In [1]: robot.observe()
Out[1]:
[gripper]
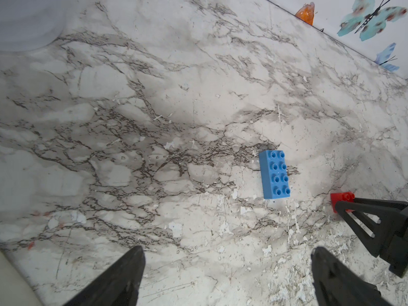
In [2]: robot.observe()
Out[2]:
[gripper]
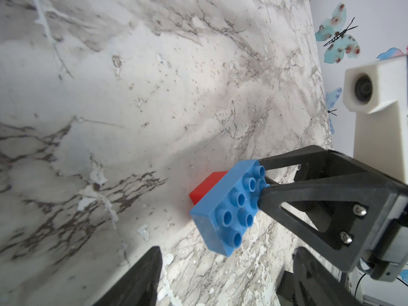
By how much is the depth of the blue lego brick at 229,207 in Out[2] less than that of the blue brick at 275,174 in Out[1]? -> 13.3 cm
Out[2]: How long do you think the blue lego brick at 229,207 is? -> 6.1 cm
